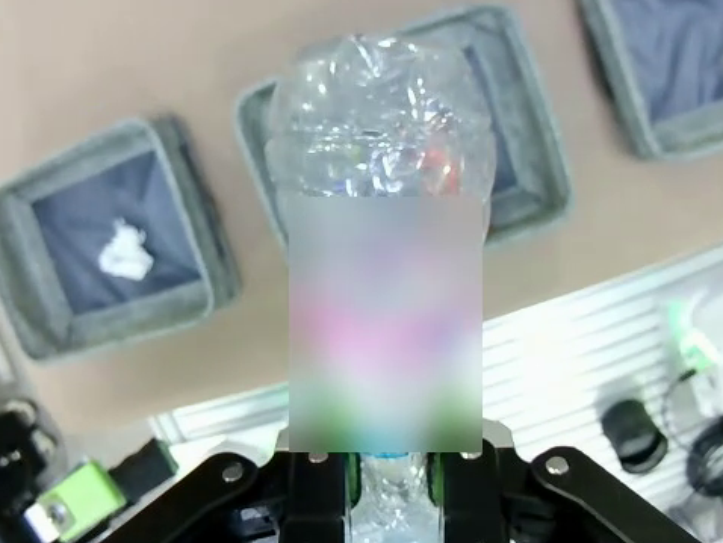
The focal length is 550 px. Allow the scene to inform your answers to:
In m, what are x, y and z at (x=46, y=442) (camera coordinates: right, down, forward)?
(-1.155, 0.640, 1.748)

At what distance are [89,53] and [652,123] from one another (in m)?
0.65

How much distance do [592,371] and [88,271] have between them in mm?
718

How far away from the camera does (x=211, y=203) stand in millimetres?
603

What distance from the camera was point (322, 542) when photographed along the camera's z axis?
85 mm

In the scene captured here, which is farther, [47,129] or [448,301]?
[47,129]

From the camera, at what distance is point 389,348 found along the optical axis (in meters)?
0.10

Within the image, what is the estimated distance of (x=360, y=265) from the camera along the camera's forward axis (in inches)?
3.89

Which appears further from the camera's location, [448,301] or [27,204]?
[27,204]

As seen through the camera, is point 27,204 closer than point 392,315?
No

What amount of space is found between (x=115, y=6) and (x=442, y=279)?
2.063 ft

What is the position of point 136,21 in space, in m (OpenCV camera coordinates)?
(-0.259, -0.286, 0.558)

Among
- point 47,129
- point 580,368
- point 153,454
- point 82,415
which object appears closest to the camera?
point 153,454

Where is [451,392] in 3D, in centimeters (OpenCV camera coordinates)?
(1.7, 2.3, 10.3)

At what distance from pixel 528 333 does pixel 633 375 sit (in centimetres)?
19.4

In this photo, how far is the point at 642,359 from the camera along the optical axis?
2.512 feet

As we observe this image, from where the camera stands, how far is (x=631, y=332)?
75.4 centimetres

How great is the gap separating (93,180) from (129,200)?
2.20 inches

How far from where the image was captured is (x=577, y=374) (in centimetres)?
77.9

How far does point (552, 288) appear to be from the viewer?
60.2cm

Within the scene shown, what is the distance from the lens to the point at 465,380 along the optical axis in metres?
0.10

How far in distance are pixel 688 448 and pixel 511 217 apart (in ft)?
1.92

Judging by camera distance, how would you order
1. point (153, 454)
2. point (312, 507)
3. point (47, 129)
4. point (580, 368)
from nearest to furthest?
point (312, 507) → point (153, 454) → point (47, 129) → point (580, 368)
